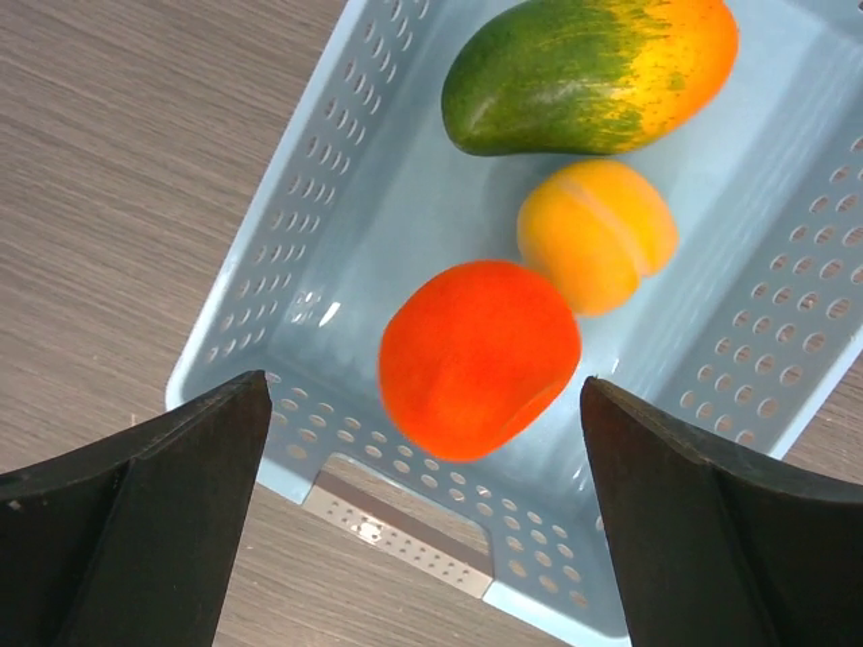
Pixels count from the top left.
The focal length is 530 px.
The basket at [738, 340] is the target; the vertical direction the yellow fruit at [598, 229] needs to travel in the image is down.
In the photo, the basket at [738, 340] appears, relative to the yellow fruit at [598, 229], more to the right.
